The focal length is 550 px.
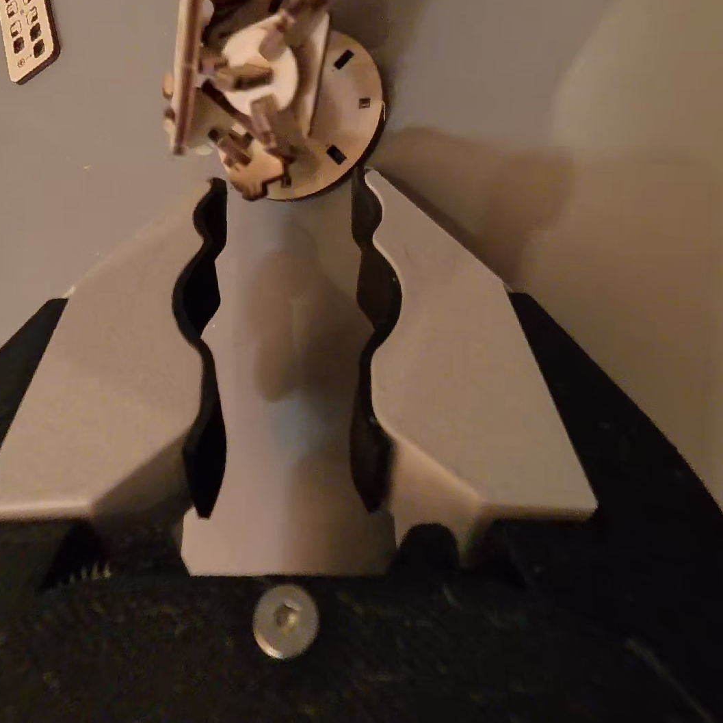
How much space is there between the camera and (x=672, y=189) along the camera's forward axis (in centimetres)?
12.5

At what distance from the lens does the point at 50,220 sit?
18.1 cm

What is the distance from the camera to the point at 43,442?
69 millimetres

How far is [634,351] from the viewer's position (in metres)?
0.128

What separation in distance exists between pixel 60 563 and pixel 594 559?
2.24 inches

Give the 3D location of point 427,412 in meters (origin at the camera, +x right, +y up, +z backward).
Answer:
(0.008, -0.006, -0.079)

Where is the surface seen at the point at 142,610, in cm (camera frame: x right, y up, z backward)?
(-2.1, -2.2, -5.5)

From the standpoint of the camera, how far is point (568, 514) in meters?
0.072

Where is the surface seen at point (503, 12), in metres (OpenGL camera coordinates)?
(0.038, 0.093, -0.136)

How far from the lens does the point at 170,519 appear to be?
2.99 inches

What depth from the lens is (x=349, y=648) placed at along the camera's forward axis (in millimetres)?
55

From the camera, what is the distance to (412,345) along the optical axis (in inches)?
3.48

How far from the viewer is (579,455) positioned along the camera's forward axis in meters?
0.077
